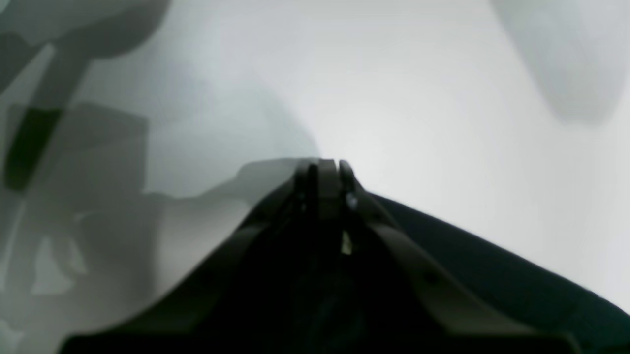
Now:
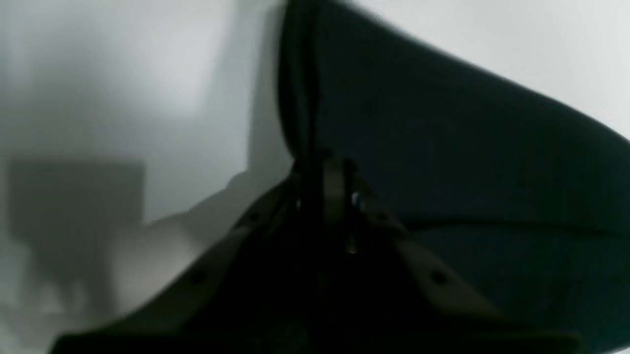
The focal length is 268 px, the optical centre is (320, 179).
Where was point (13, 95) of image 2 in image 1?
[135, 256]
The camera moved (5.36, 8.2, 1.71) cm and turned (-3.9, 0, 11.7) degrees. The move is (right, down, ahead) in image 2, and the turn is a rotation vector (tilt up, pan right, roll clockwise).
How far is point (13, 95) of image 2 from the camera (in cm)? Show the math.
Match in image 1: (135, 256)
Lens distortion: too large to triangulate
Depth: about 11.3 cm
